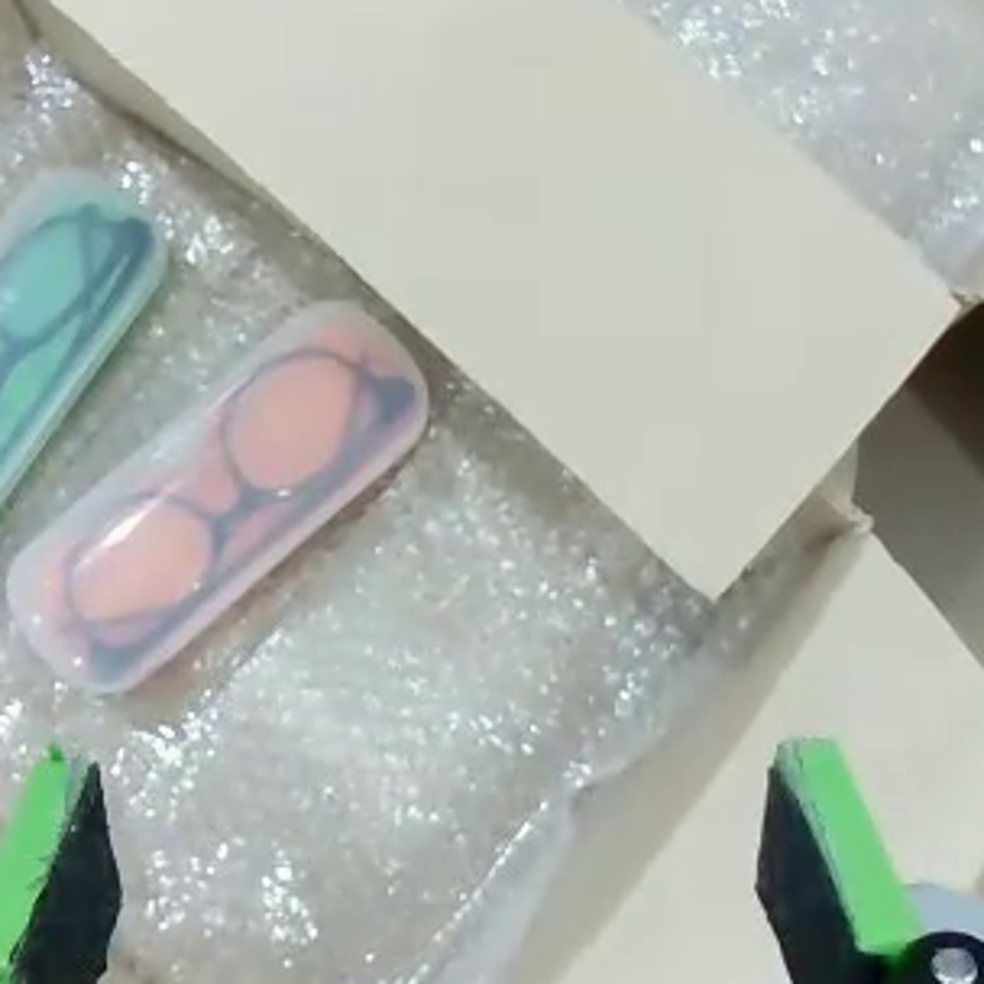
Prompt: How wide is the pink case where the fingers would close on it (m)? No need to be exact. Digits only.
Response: 0.06

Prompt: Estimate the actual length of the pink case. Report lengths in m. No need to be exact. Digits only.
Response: 0.17

